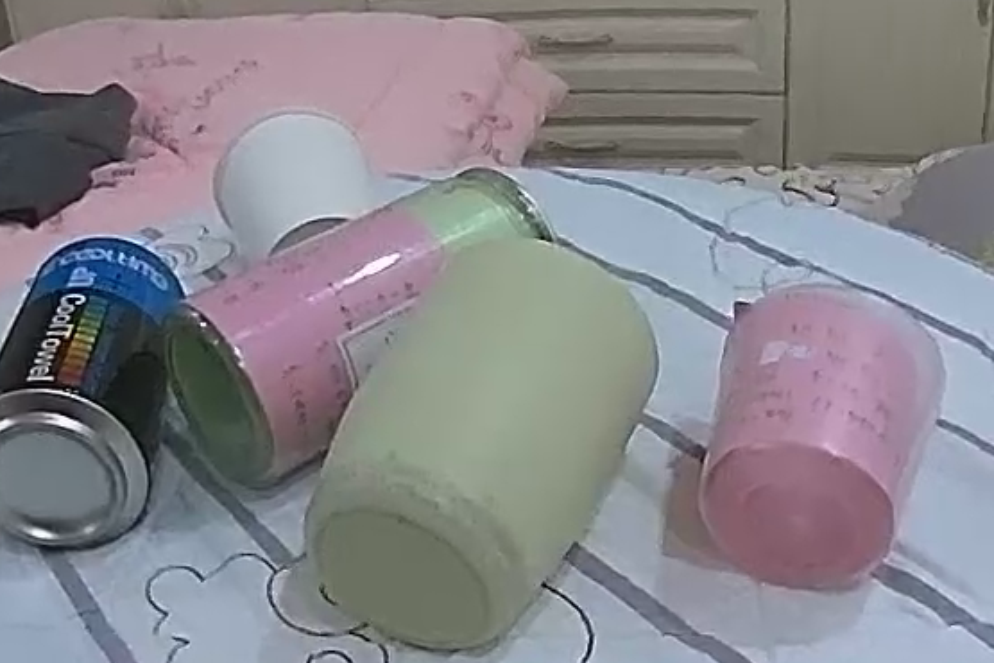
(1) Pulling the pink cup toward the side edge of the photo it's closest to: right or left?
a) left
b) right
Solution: b
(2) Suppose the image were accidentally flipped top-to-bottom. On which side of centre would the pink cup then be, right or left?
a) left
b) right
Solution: b
